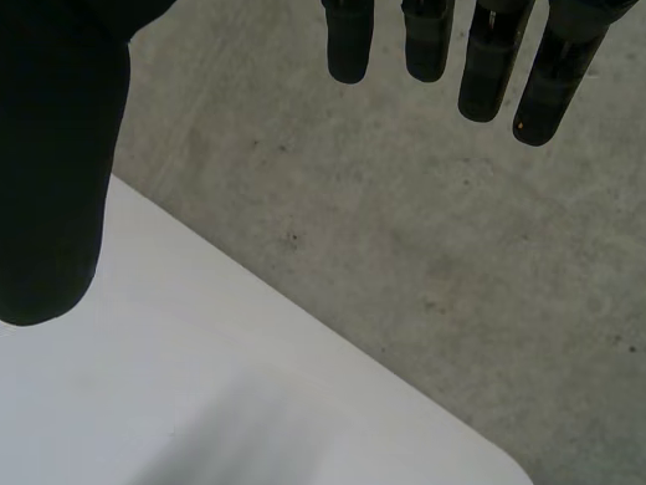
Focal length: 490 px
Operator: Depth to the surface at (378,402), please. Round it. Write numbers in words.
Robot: fifty-six centimetres
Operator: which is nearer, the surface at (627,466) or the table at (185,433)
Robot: the table at (185,433)
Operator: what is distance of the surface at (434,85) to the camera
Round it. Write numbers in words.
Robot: fifty-nine centimetres
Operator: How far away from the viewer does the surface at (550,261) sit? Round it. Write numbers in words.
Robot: sixty centimetres
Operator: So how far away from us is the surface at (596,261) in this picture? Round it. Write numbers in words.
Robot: fifty-eight centimetres
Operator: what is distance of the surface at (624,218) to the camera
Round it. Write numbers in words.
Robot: fifty-seven centimetres
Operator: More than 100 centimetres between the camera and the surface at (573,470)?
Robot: no
